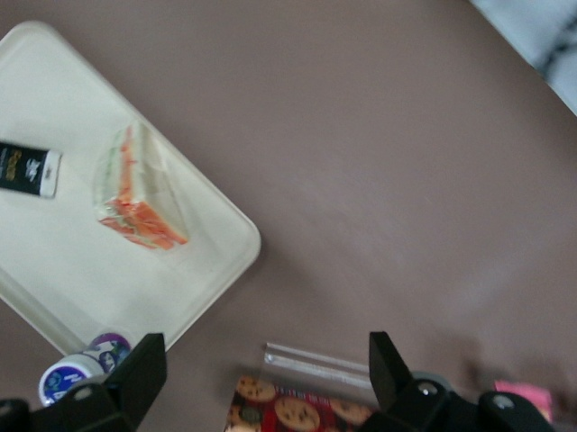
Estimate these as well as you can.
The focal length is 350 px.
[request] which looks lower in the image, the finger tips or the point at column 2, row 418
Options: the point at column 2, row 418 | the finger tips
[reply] the point at column 2, row 418
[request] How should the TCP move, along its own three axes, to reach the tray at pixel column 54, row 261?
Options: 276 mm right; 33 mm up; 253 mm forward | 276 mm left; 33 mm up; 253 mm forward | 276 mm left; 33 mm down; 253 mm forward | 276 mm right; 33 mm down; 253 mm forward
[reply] 276 mm left; 33 mm down; 253 mm forward
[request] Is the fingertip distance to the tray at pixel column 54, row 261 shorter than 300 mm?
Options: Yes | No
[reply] No
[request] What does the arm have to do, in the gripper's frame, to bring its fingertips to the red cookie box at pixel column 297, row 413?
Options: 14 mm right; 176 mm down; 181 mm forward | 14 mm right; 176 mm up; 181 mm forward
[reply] 14 mm right; 176 mm down; 181 mm forward
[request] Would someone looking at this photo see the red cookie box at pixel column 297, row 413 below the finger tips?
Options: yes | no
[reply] yes
